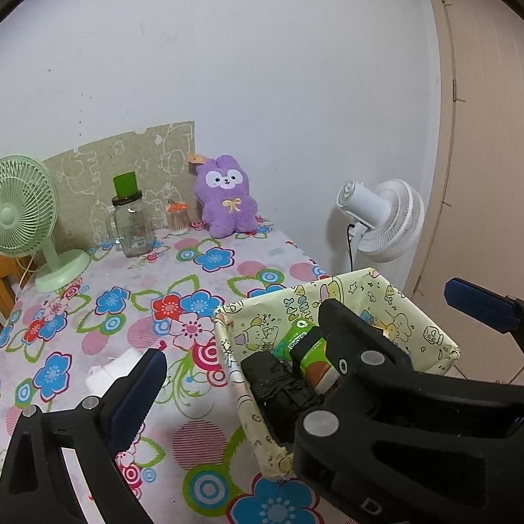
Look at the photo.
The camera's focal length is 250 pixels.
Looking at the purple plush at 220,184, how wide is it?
Just about 11.8 cm.

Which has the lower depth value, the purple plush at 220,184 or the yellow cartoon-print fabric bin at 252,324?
I'd say the yellow cartoon-print fabric bin.

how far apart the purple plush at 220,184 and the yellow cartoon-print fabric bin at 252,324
41.4 cm or so.

